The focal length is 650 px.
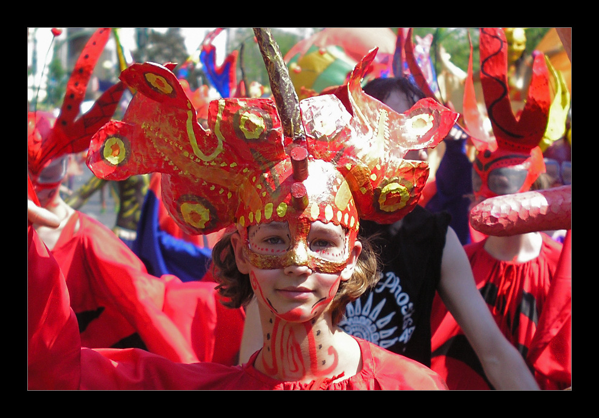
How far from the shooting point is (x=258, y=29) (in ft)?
5.74

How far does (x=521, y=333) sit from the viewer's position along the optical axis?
9.88ft

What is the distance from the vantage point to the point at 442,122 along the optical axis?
2.02 m

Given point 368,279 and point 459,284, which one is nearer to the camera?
point 368,279

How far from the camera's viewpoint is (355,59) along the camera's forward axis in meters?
6.33

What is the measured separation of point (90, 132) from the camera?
9.67ft

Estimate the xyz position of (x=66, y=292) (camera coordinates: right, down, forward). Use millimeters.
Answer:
(-714, 256, 1980)

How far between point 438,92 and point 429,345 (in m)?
1.79

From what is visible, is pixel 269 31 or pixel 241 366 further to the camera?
pixel 241 366

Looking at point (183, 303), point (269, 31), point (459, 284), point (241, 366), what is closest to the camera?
point (269, 31)

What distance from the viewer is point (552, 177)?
5.66 meters

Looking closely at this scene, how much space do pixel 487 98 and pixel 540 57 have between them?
0.31 metres

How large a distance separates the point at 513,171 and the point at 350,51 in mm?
3414

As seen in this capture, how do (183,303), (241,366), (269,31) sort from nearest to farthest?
(269,31) < (241,366) < (183,303)

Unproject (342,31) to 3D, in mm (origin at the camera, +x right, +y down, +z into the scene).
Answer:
(422, -1729, 6309)

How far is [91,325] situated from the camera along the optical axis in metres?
3.33

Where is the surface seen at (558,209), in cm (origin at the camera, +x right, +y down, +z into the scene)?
(87, 0, 216)

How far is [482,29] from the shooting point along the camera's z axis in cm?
295

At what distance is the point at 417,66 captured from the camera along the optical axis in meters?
3.32

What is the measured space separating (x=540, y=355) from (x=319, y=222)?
1.39 meters

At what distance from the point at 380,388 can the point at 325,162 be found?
2.28 ft

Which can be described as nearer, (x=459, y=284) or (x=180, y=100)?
(x=180, y=100)

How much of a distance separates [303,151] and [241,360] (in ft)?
3.74
